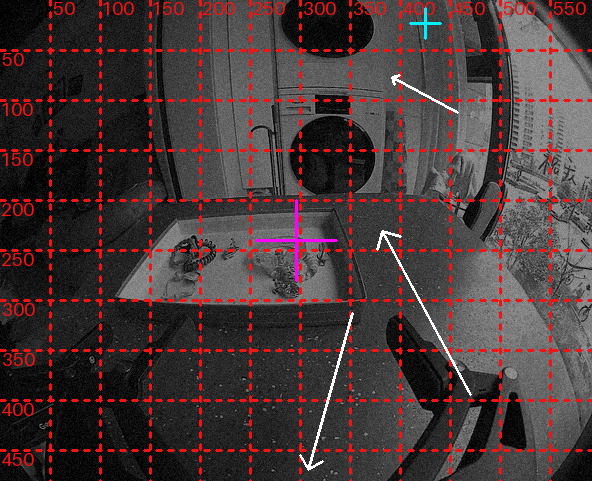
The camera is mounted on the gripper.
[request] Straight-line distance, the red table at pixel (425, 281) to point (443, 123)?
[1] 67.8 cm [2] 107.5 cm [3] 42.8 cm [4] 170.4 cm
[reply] [2]
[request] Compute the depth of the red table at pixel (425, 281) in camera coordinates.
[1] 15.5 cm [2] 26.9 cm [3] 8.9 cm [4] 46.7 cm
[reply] [2]
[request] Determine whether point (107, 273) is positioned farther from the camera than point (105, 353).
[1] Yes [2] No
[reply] [1]
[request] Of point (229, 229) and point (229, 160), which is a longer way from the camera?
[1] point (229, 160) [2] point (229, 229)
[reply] [1]
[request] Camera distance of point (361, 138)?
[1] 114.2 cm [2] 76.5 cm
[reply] [1]
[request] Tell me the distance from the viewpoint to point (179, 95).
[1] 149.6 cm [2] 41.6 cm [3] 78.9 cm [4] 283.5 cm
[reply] [3]
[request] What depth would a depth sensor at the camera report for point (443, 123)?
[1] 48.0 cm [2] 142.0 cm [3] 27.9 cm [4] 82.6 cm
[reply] [4]
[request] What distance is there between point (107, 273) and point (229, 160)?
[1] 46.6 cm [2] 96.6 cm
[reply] [2]
